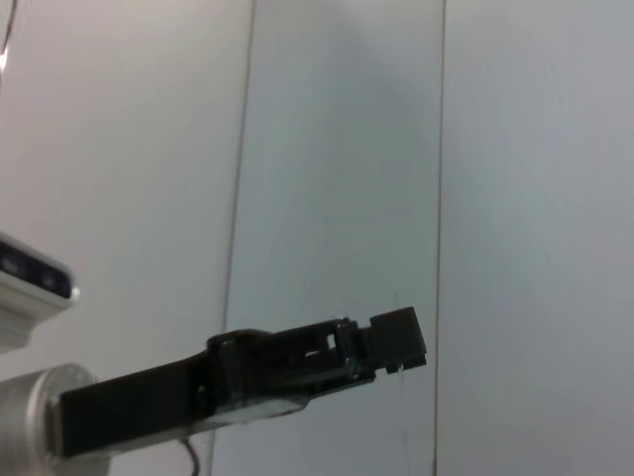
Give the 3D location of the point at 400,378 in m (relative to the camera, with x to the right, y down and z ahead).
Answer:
(0.082, 0.148, 0.641)

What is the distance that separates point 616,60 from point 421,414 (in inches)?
14.89

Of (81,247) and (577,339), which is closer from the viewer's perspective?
(577,339)

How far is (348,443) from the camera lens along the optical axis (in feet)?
2.22

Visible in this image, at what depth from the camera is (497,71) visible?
63.0 centimetres

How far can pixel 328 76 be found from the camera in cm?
84.5

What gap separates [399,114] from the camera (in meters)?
0.72

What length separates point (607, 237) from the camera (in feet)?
1.66

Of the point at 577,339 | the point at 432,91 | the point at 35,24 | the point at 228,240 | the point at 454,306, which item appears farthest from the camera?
the point at 228,240

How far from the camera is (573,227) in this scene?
0.53 meters

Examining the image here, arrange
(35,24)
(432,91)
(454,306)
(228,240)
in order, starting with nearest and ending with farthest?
1. (454,306)
2. (432,91)
3. (35,24)
4. (228,240)

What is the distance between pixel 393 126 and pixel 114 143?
40.4cm

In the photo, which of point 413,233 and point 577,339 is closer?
point 577,339

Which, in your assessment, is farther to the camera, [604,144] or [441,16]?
[441,16]

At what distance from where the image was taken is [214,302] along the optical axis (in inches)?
36.21

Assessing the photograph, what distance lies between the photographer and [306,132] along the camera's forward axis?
0.86 metres

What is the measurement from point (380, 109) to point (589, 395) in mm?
415

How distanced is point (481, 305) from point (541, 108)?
19.9 centimetres

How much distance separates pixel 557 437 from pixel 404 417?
0.17m

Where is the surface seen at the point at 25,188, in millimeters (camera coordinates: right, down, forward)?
(-385, -65, 781)

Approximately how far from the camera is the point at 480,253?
1.957 ft

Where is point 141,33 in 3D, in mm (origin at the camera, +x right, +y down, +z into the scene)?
(-271, -306, 899)

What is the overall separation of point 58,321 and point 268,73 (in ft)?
1.60
